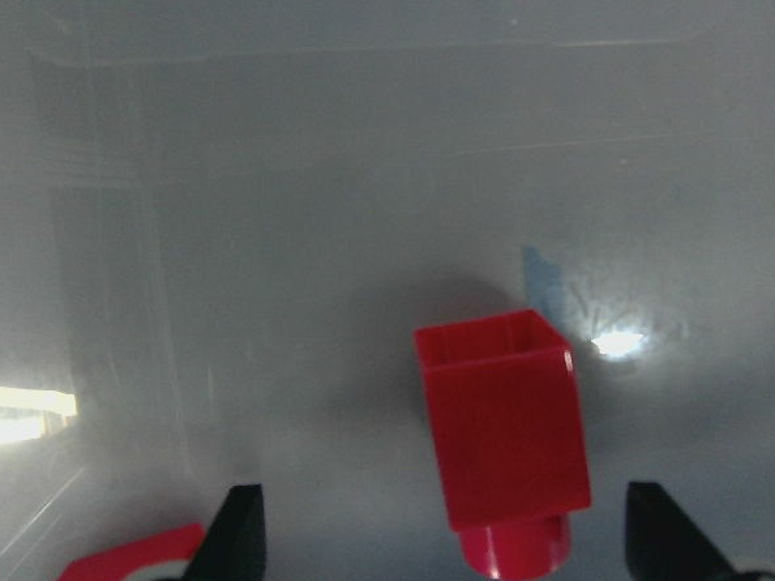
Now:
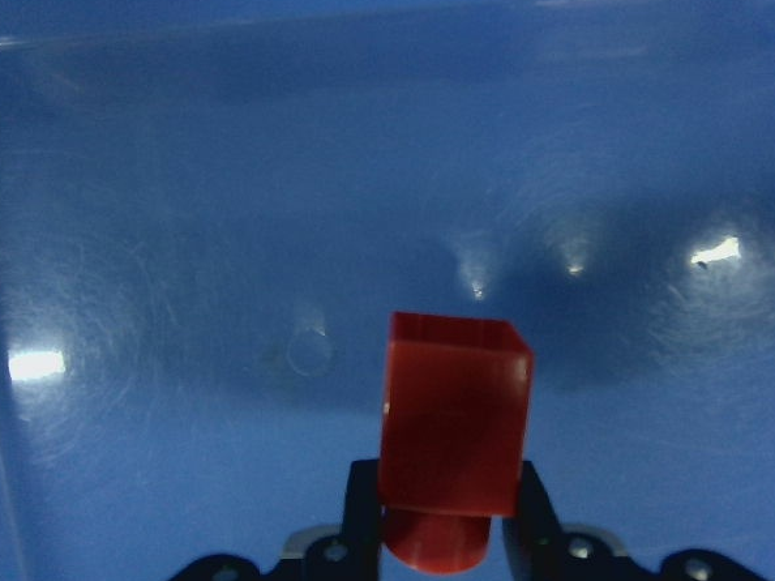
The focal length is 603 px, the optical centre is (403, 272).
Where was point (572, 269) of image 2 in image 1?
out of view
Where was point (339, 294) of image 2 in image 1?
out of view
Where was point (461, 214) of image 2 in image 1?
out of view
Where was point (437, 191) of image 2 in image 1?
out of view
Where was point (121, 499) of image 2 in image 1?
out of view
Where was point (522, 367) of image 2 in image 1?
moved
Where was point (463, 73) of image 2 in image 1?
out of view
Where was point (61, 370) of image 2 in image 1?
out of view
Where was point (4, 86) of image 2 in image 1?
out of view
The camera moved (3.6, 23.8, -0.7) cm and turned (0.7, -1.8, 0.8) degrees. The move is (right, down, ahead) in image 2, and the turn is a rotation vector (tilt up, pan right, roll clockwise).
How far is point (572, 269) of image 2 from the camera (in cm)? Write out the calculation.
Match in image 1: out of view, so can't triangulate
Depth by eye ≈ 20.2 cm
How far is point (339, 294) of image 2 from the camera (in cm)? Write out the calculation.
Match in image 1: out of view, so can't triangulate
Depth by eye ≈ 20.1 cm
